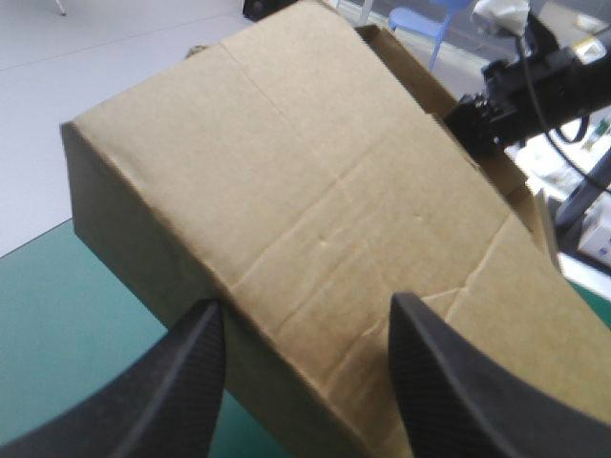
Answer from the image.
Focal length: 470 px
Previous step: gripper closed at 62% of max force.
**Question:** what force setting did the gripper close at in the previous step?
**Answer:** 62% of max force

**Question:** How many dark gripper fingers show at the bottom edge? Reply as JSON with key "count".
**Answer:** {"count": 2}

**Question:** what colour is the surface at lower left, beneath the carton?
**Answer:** The surface is teal green.

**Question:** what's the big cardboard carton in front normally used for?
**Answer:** packing, storing or shipping things

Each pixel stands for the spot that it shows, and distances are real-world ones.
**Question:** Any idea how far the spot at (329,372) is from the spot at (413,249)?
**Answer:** approx. 51 millimetres

